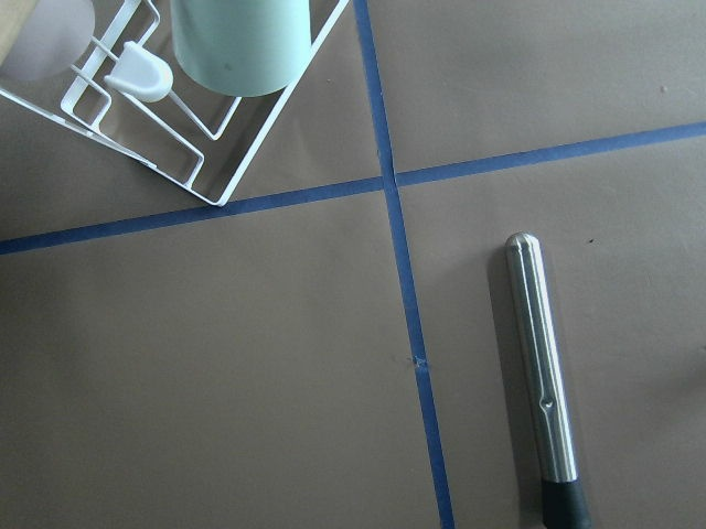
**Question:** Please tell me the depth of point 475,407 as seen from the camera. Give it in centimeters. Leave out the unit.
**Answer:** 37.2

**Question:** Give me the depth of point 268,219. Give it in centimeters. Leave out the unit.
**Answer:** 37.0

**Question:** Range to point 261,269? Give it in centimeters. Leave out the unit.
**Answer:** 37.1

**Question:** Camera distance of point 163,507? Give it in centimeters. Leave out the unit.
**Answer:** 37.3

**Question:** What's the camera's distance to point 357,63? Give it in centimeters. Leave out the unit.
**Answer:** 36.8

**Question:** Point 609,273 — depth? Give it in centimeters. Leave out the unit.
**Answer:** 37.1

